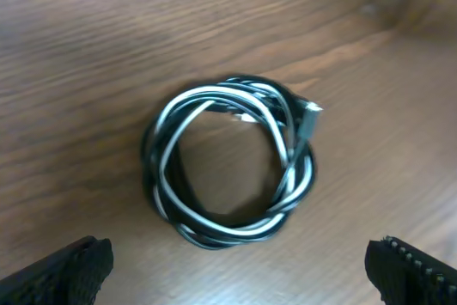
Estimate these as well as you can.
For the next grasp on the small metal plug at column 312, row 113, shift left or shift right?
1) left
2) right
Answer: 2)
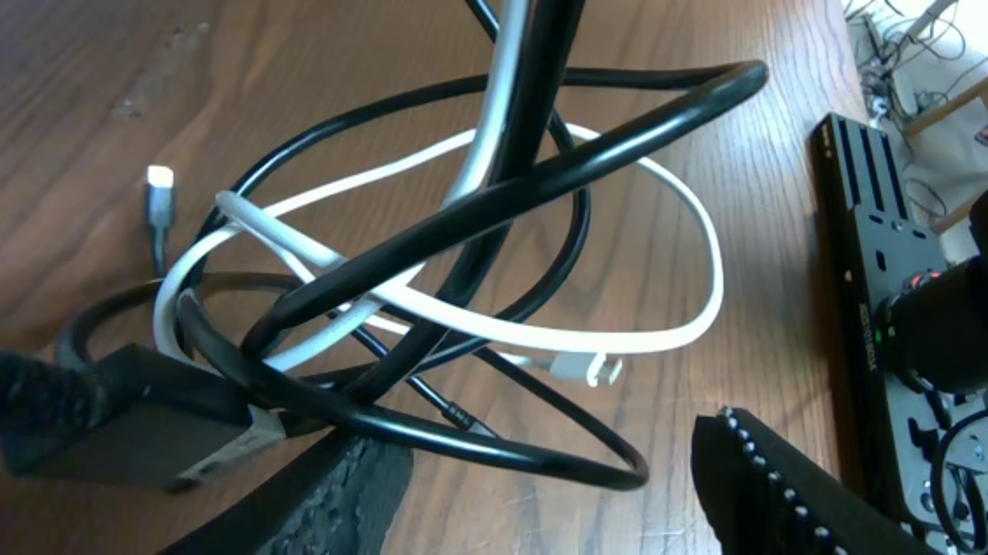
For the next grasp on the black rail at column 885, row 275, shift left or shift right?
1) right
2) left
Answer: 1)
